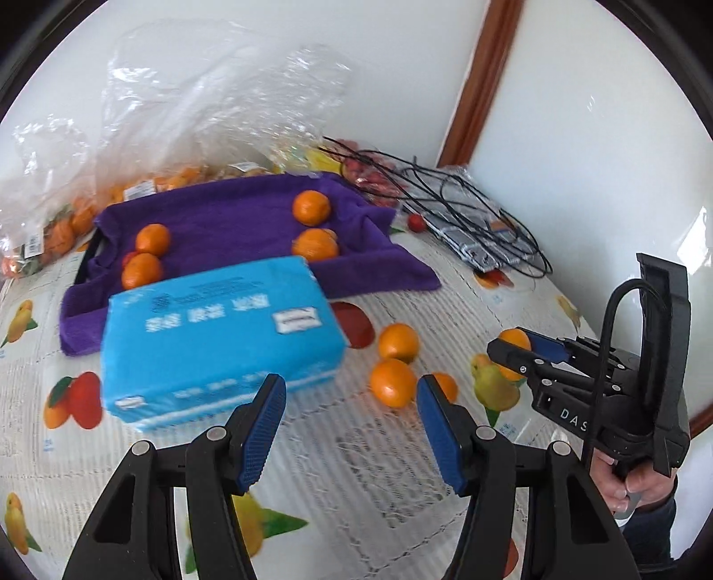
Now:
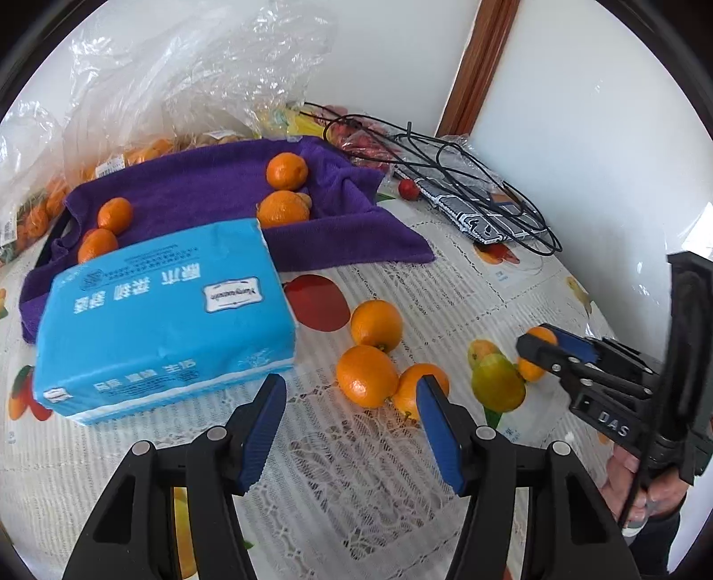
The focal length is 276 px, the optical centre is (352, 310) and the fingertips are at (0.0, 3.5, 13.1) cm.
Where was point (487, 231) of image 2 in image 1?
[485, 260]
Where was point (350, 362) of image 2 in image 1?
[379, 372]
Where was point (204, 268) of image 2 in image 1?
[271, 298]
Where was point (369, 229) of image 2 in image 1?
[387, 262]
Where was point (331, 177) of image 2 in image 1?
[352, 215]
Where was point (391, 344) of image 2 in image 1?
[410, 357]
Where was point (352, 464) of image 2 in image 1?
[384, 452]
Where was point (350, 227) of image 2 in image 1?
[371, 262]
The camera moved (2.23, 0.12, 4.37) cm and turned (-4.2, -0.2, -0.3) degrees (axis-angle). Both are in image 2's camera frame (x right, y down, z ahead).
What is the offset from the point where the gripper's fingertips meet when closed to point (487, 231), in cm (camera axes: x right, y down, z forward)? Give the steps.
Same point in image 1: (485, 260)
Lens distortion: too large to triangulate
Depth by eye ≈ 27.7 cm
Right of the camera ≈ 15.3 cm
Down from the camera ≈ -8.9 cm
From the fingertips = (right, down, depth) - fingertips = (15.3, -8.9, 27.7) - (0.0, 3.5, 13.1) = (15.3, -12.4, 14.6) cm
Between the fingers? no
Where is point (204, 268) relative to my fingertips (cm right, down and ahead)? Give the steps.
Same point in image 1: (271, 298)
Lens distortion: too large to triangulate
Depth by eye ≈ 11.9 cm
Right of the camera ≈ -7.2 cm
Down from the camera ≈ -2.0 cm
From the fingertips = (right, down, depth) - fingertips = (-7.2, -2.0, 11.9) - (0.0, 3.5, 13.1) = (-7.2, -5.5, -1.2) cm
Between the fingers? no
